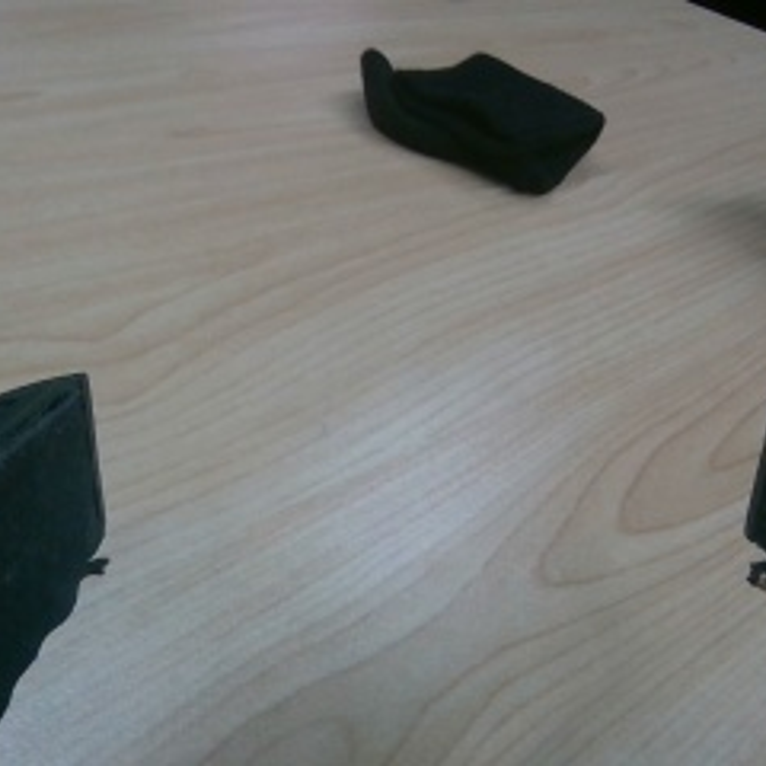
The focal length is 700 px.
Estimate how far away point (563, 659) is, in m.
0.138
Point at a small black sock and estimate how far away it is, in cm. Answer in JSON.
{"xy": [477, 116], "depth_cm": 27.8}
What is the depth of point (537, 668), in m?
0.136
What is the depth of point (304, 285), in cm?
21.8
